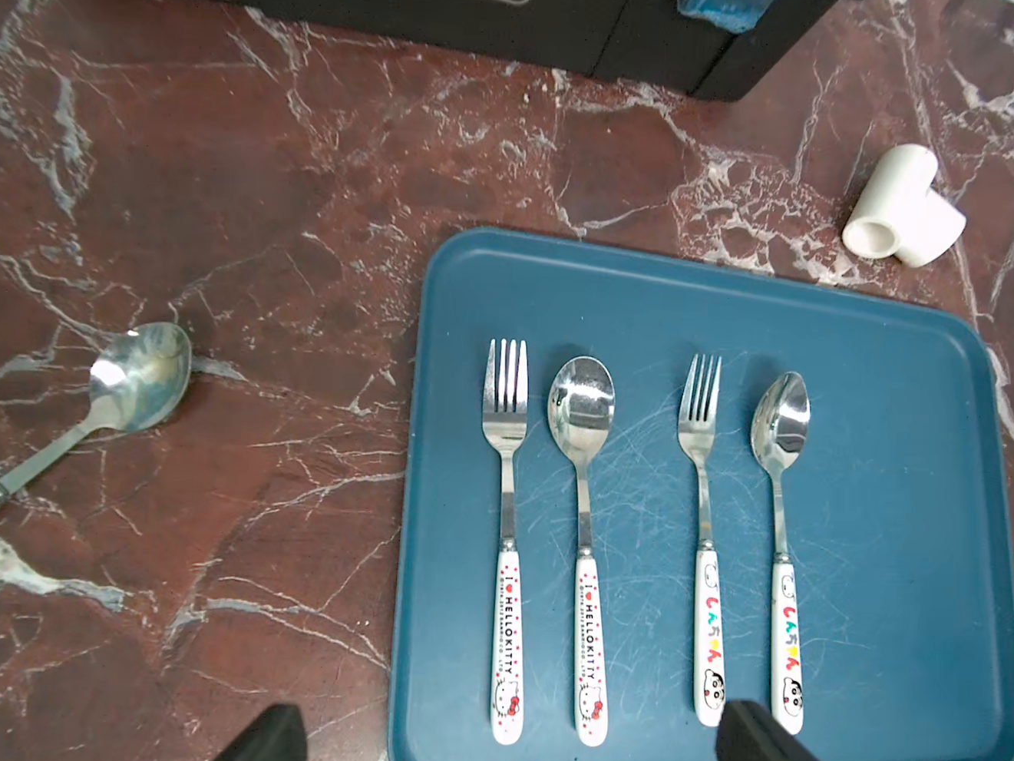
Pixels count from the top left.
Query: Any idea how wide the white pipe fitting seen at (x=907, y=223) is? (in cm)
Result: 6.3 cm
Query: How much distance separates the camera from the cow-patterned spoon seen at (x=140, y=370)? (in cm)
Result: 21.3 cm
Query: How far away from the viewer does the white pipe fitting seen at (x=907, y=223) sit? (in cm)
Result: 32.1 cm
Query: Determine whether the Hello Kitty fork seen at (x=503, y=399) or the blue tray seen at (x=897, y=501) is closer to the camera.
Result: the Hello Kitty fork
